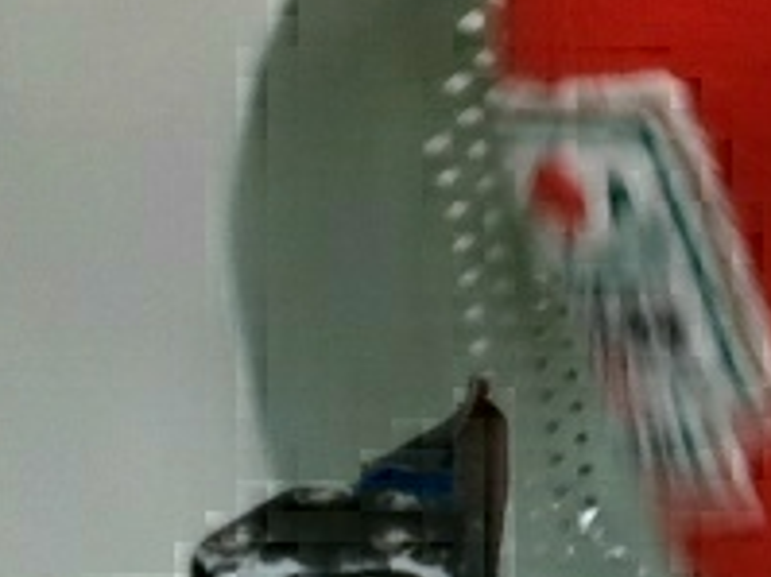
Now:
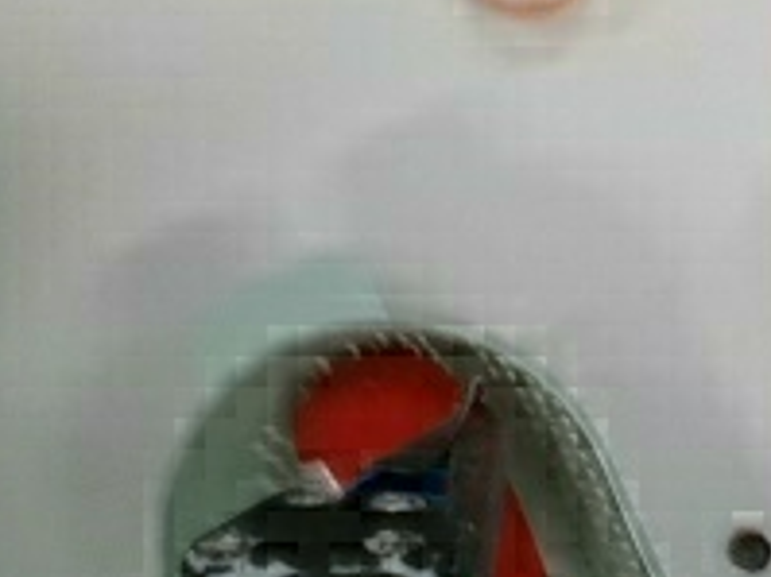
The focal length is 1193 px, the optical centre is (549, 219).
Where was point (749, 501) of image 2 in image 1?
out of view
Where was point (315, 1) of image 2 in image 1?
out of view
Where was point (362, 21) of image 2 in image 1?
out of view
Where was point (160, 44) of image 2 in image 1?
out of view
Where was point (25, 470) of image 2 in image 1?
out of view
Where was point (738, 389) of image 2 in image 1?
out of view
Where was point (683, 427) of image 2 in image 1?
out of view
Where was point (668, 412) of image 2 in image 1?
out of view
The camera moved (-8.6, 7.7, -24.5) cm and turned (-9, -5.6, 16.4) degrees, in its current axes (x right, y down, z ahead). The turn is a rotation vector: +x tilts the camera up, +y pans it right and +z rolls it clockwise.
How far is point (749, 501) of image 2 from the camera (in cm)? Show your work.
In image 1: out of view, so can't triangulate
Estimated depth: about 46.8 cm
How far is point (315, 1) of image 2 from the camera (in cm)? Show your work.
In image 1: out of view, so can't triangulate
Estimated depth: about 47.2 cm
